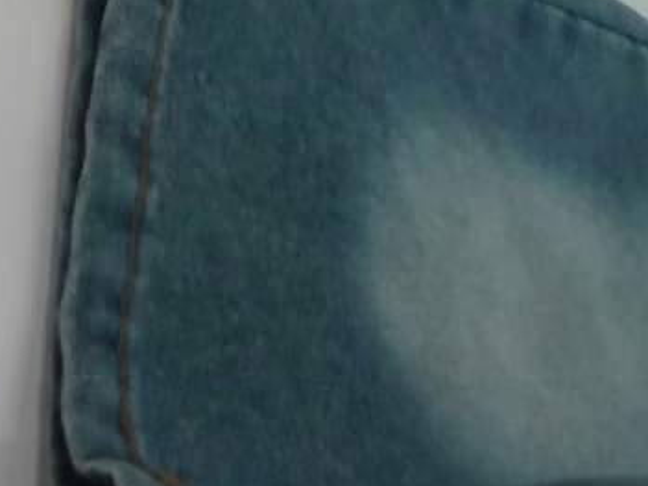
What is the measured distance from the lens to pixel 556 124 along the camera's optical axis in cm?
33.9

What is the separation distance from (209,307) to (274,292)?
19mm

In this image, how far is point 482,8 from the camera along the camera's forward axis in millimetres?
325

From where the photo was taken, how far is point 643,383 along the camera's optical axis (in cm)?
33.4

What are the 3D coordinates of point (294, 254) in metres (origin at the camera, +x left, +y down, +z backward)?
(0.007, 0.002, -0.250)

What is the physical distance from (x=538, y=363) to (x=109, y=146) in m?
0.14

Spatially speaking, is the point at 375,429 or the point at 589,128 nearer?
the point at 375,429

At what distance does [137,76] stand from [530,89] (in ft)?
0.47

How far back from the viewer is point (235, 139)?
9.71 inches

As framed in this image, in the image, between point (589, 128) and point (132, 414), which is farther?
point (589, 128)

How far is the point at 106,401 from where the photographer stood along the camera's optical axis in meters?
0.20

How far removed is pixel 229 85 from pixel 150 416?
0.08 m

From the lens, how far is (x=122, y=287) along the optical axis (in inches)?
8.39

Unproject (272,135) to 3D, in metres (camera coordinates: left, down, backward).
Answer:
(0.012, -0.024, -0.255)

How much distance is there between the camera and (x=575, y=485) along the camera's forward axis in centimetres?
29.2

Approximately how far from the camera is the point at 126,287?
0.21 metres

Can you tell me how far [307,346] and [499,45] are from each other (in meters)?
0.13

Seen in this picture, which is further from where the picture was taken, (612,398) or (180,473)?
(612,398)

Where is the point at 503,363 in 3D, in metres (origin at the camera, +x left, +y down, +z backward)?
(-0.046, 0.031, -0.293)

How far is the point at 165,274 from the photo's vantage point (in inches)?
8.75

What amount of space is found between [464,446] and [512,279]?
2.09 inches
